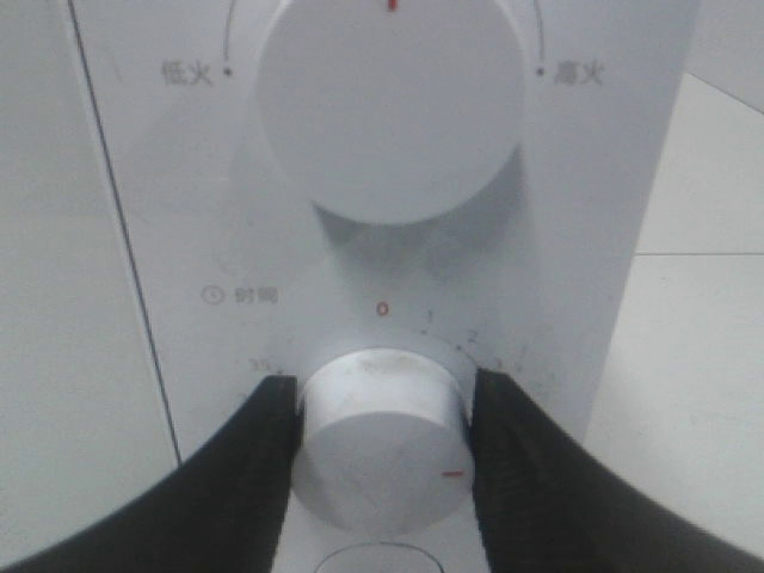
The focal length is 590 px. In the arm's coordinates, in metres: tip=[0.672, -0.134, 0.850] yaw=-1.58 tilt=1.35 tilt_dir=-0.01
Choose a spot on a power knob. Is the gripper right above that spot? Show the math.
Power knob: at (389, 108)
Going straight down, the gripper lands at: (383, 418)
Offset right in the picture ≈ -0.002 m
Offset up in the picture ≈ -0.006 m, ignoring height (the point only appears above the landing spot because of the viewpoint)
Picture right, in the arm's axes = (cos(yaw), sin(yaw)) = (cos(-1.58), sin(-1.58)) = (-0.009, -1.000)
Picture up, in the arm's axes = (-sin(yaw), cos(yaw)) = (1.000, -0.009)
Move = offset right × picture right + offset up × picture up = -0.002 × (-0.009, -1.000) + (-0.006) × (1.000, -0.009) = (-0.006, 0.002) m
New position = tip + move = (0.672, -0.134) + (-0.006, 0.002) = (0.666, -0.132) m
Length of the move = √((-0.006)² + 0.002²) = 0.006 m
Lined up (within 0.02 m)? 0.006 < 0.02, so yes
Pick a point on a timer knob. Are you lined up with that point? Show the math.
Timer knob: at (382, 442)
Going straight down, the gripper lands at: (383, 418)
Offset right in the picture ≈ -0.001 m
Offset up in the picture ≈ -0.009 m
Picture right, in the arm's axes = (cos(yaw), sin(yaw)) = (cos(-1.58), sin(-1.58)) = (-0.009, -1.000)
Picture up, in the arm's axes = (-sin(yaw), cos(yaw)) = (1.000, -0.009)
Move = offset right × picture right + offset up × picture up = -0.001 × (-0.009, -1.000) + (-0.009) × (1.000, -0.009) = (-0.009, 0.001) m
New position = tip + move = (0.672, -0.134) + (-0.009, 0.001) = (0.663, -0.133) m
Length of the move = √((-0.009)² + 0.001²) = 0.009 m
Lined up (within 0.02 m)? 0.009 < 0.02, so yes
